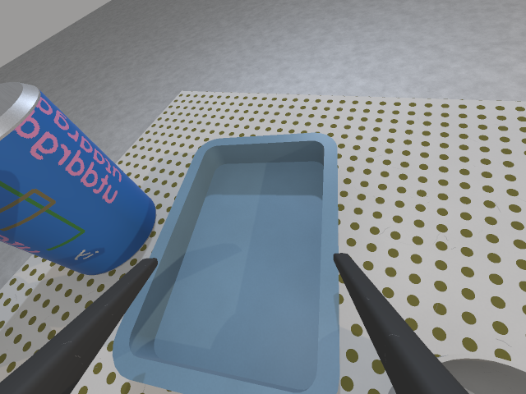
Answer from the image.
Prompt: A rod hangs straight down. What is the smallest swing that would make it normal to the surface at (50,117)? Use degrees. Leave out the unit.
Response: 90

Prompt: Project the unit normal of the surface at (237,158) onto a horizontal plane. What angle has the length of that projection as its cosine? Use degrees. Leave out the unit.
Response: 0

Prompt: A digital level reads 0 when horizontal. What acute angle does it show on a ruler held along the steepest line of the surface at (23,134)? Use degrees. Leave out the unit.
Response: 90

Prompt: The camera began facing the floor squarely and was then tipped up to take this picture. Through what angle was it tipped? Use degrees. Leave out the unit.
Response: 38

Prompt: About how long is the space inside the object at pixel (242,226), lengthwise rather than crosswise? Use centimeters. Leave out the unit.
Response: 14

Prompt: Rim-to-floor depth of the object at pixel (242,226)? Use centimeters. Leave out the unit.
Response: 2

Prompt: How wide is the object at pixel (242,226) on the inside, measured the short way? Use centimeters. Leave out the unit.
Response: 9

